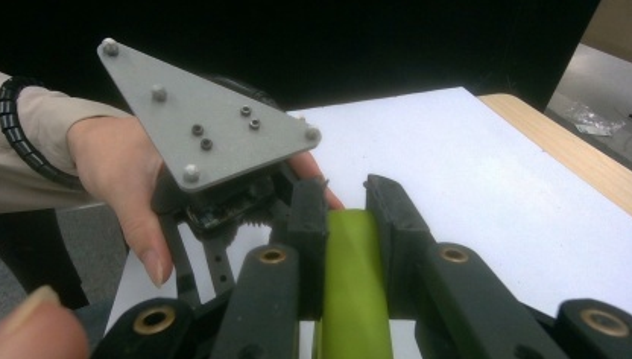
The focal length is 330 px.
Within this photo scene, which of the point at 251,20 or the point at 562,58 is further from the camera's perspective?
the point at 562,58

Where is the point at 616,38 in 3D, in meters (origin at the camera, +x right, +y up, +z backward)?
(1.319, 0.619, -1.447)

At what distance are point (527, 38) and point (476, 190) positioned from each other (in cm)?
119.6

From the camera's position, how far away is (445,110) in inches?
20.08

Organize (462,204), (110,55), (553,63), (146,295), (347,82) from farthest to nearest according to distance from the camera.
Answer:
(553,63) → (347,82) → (462,204) → (146,295) → (110,55)

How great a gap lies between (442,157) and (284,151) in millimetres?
330

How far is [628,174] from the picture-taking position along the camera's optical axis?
0.410 metres

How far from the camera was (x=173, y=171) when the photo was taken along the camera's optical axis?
13.2cm

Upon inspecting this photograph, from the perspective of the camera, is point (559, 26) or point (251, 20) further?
point (559, 26)

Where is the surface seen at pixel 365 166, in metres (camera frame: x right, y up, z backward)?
(0.062, 0.016, -0.413)

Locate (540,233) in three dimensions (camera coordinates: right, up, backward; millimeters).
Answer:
(220, -53, -322)

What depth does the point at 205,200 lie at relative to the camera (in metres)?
0.168

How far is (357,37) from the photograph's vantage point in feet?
3.152

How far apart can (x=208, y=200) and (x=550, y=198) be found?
1.192 feet

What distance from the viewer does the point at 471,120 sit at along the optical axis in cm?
48.4

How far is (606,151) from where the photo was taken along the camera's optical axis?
1.463 meters

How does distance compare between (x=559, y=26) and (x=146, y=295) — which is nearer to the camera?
(x=146, y=295)

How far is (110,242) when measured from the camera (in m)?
1.245

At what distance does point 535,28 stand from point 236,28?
3.589 ft

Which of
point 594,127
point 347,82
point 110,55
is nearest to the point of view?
point 110,55

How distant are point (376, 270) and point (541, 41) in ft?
4.840

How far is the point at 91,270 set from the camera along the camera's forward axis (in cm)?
115.5

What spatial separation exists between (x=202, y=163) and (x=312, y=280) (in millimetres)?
80
